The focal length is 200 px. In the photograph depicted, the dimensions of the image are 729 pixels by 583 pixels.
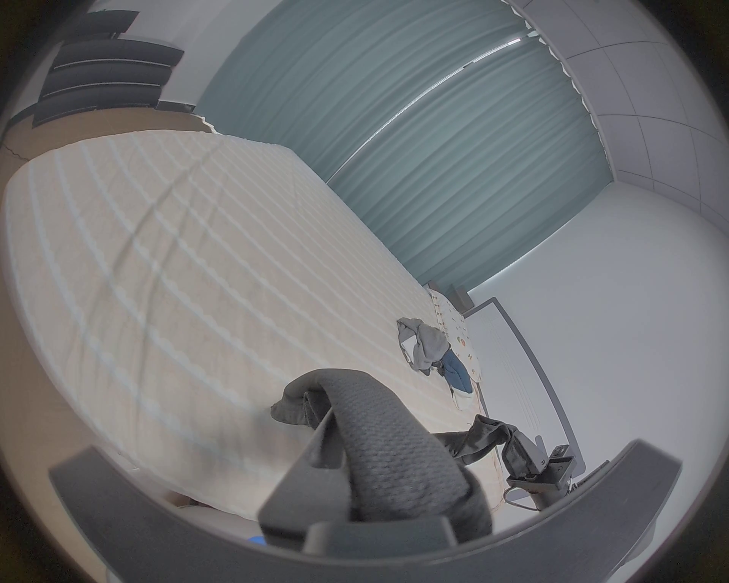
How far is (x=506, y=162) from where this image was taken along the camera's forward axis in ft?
3.972

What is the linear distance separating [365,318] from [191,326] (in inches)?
18.77

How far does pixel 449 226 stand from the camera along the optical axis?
62.23 inches

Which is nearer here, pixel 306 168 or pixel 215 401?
pixel 215 401

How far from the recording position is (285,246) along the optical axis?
1.698 ft

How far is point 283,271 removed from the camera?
45.8cm

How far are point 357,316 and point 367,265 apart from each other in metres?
0.364

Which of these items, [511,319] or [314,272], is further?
[511,319]

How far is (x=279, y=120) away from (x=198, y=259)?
1680 millimetres

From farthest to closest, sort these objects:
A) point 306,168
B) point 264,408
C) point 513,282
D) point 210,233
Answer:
point 513,282, point 306,168, point 210,233, point 264,408

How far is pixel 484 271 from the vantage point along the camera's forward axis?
1774 mm

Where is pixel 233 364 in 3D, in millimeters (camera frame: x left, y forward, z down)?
(198, 255, 112)

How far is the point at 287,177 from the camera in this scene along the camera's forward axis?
79.6 centimetres

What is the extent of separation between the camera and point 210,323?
0.260 m

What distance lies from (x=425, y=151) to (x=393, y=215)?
58.2cm

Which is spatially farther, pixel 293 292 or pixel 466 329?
pixel 466 329

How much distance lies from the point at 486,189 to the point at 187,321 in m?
1.934

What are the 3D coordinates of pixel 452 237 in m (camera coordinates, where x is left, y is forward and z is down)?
(-0.790, 1.633, -0.479)

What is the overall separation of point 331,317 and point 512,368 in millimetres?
1280

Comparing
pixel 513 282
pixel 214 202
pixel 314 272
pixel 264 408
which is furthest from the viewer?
pixel 513 282

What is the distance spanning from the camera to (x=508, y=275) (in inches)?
63.76

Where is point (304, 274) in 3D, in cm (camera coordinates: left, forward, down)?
(15.8, 51.3, -4.3)

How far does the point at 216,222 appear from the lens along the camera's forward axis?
36.5 centimetres
